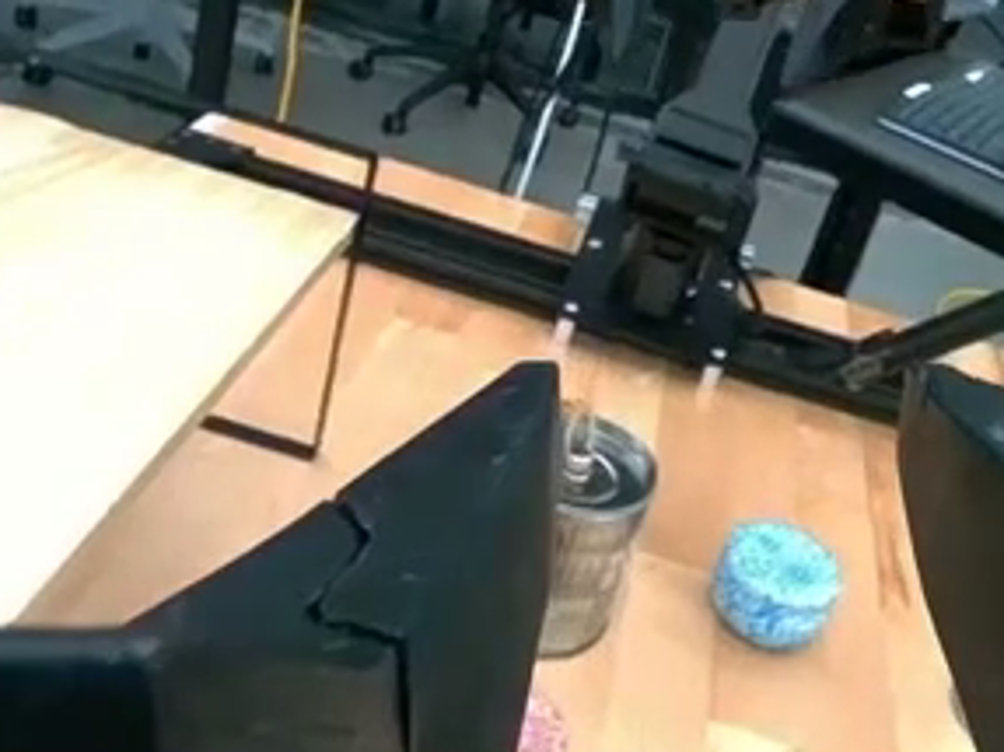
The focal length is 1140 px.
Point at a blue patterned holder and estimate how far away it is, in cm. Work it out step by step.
Position in the image: (778, 582)
Opposite edges: (746, 641), (801, 532)
Apparent size = √((801 - 746)² + (641 - 532)²) = 122 px
Actual size ≈ 6.2 cm
Depth = focal length × actual size / apparent size = 1140 × 6.2 / 122 = 57.9 cm
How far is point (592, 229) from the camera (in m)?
0.859
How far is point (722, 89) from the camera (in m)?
0.748
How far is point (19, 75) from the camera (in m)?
2.719
